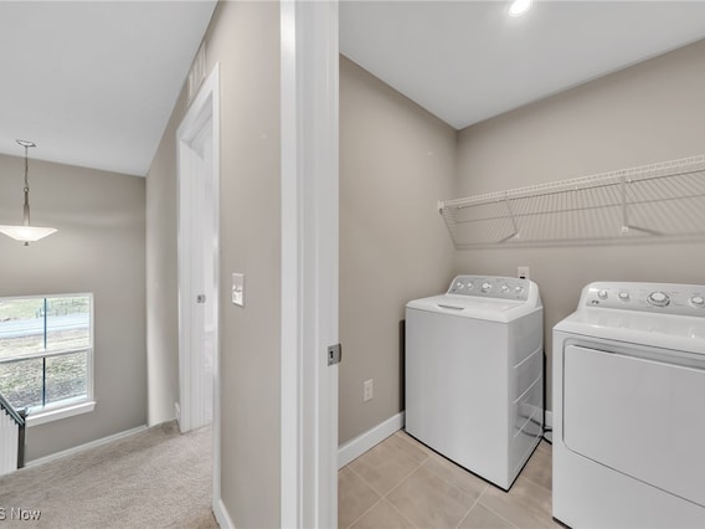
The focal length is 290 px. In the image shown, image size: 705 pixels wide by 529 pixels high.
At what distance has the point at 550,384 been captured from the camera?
1831 millimetres

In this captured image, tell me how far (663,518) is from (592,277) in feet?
3.79

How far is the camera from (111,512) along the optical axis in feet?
4.53

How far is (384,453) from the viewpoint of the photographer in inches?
67.2

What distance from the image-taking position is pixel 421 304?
1767 millimetres

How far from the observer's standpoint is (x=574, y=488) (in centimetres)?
116

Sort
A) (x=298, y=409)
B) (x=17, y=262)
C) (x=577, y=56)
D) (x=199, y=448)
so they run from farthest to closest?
(x=17, y=262) > (x=199, y=448) > (x=577, y=56) > (x=298, y=409)

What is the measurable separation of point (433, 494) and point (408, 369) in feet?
2.10

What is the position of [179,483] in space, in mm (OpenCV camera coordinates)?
(-882, 1128, 1538)

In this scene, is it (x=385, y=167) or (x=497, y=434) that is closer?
(x=497, y=434)

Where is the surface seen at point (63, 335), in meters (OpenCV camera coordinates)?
(-3.35, 0.83, 3.57)

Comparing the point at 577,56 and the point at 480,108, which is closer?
the point at 577,56

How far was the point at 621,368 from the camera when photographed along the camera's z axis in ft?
3.38

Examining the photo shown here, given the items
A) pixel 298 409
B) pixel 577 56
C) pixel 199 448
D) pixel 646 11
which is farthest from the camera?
pixel 199 448

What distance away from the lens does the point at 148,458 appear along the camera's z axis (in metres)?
1.75

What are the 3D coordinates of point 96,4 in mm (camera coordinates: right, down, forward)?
(-1124, -1150, 1342)

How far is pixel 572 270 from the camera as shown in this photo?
1752 millimetres

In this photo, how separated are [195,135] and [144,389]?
364 cm

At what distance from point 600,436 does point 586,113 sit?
180 cm

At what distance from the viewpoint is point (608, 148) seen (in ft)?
5.32

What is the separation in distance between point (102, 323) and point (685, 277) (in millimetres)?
5318

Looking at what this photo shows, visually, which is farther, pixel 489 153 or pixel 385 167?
pixel 489 153

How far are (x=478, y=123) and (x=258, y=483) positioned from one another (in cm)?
259
